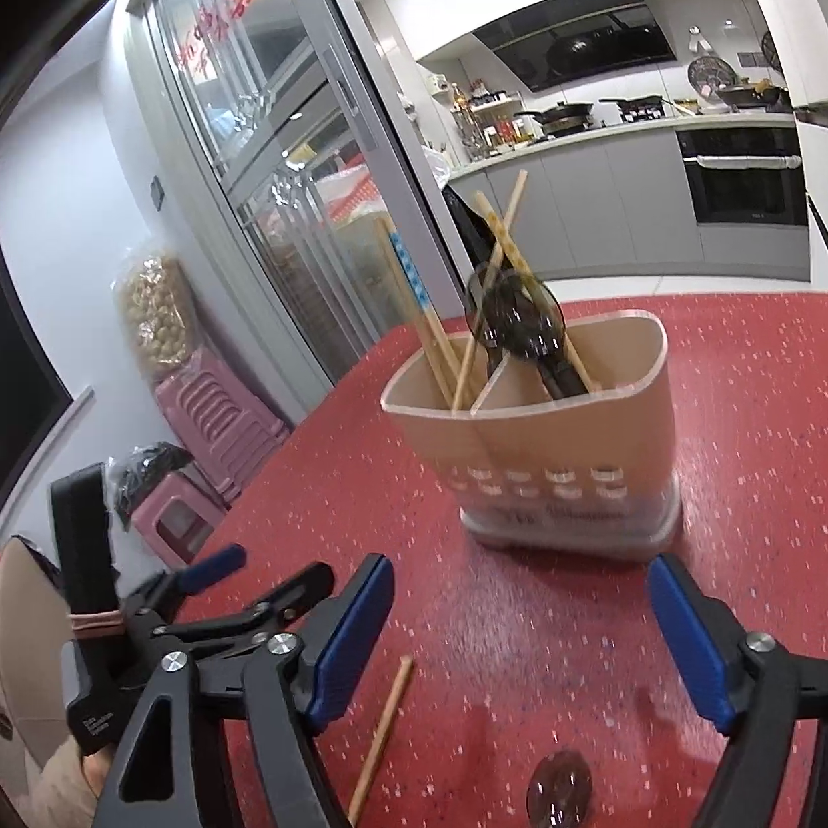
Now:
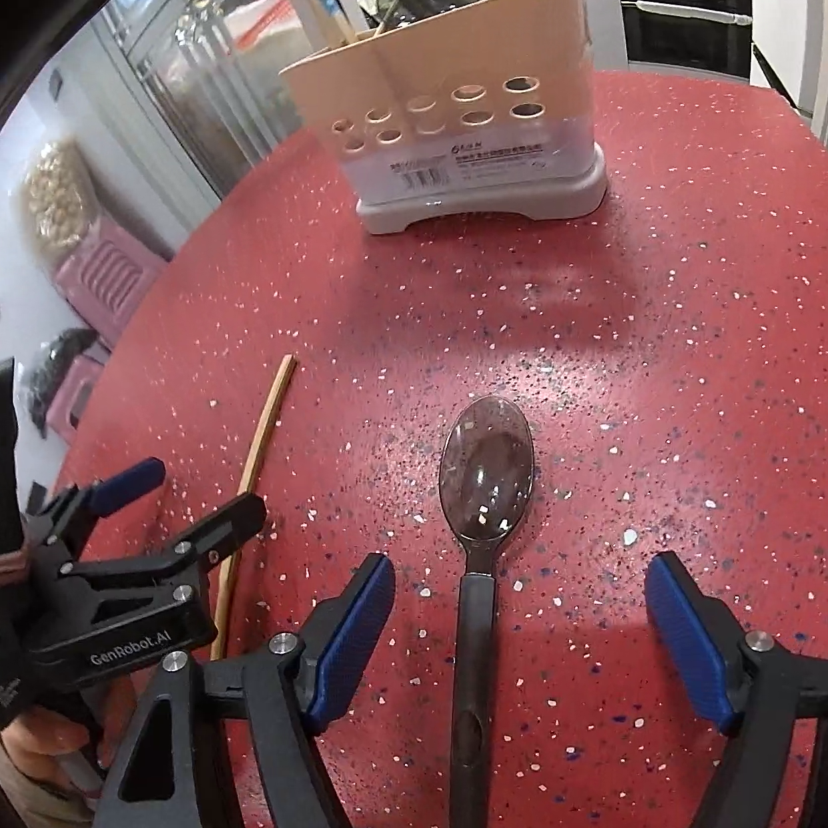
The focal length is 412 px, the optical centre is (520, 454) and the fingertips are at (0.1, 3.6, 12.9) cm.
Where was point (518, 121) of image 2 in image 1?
[604, 498]
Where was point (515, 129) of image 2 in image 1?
[601, 503]
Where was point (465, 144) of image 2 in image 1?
[557, 506]
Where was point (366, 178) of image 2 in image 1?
[469, 505]
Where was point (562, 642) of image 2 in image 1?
out of view
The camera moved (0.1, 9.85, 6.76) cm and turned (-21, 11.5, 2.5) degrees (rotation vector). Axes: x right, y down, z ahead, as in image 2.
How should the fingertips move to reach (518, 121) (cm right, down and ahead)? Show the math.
In image 1: (604, 498)
Lens distortion: too large to triangulate
Estimated depth ≈ 14.6 cm
Right of the camera ≈ -0.1 cm
Down from the camera ≈ -15.5 cm
From the fingertips = (right, down, depth) − fingertips = (-0.1, -15.5, 14.6) − (0.1, 3.6, 12.9) = (-0.2, -19.1, 1.7) cm
Between the fingers? no
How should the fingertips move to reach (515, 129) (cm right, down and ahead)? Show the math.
In image 1: (601, 503)
Lens distortion: too large to triangulate
Estimated depth ≈ 15.0 cm
Right of the camera ≈ -0.2 cm
Down from the camera ≈ -15.4 cm
From the fingertips = (right, down, depth) − fingertips = (-0.2, -15.4, 15.0) − (0.1, 3.6, 12.9) = (-0.3, -19.0, 2.1) cm
Between the fingers? no
